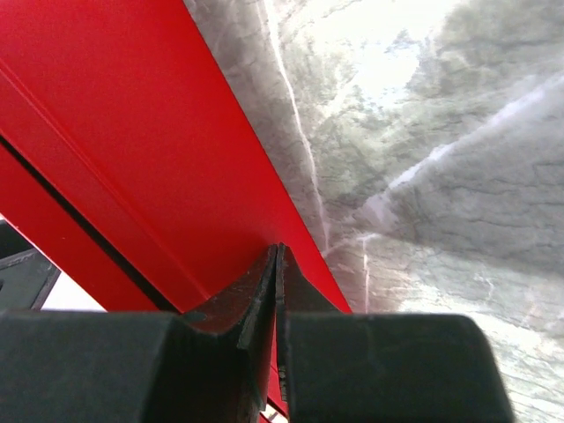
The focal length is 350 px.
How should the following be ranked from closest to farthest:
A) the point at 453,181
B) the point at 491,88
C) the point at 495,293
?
1. the point at 491,88
2. the point at 453,181
3. the point at 495,293

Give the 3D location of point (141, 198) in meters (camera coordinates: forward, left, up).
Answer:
(0.109, 0.046, 0.003)

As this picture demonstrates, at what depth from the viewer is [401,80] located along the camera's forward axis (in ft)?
0.268

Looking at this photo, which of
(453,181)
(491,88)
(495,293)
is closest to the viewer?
(491,88)

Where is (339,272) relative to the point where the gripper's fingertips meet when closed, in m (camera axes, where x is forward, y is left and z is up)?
(0.028, -0.032, -0.014)

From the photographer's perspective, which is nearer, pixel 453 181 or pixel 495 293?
pixel 453 181

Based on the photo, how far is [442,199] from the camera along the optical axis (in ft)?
0.326

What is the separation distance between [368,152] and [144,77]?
0.073 meters

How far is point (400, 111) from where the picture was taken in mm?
88

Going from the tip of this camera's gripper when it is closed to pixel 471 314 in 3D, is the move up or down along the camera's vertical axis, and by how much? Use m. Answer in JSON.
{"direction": "down", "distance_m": 0.021}

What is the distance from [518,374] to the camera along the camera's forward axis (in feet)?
0.453

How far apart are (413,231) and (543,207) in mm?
41

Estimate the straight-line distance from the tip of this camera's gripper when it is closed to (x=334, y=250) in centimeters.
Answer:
3.1

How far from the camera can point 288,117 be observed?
0.384 ft

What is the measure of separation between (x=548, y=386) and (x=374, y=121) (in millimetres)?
125

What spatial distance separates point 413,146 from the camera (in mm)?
93

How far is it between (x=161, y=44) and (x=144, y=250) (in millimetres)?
66

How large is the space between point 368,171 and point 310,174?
0.027m

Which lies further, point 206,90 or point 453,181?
point 206,90

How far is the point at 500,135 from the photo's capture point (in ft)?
0.249

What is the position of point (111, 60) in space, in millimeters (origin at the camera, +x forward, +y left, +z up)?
(99, 51, 43)

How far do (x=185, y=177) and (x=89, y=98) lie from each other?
37 mm

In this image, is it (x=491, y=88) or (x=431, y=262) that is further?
(x=431, y=262)

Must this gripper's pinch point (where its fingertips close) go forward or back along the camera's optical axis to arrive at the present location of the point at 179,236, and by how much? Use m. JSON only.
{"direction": "back", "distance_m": 0.030}

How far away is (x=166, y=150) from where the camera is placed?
11.3 centimetres

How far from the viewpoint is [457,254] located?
0.365ft

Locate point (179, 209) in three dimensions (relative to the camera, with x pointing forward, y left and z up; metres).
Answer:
(0.118, 0.037, 0.000)
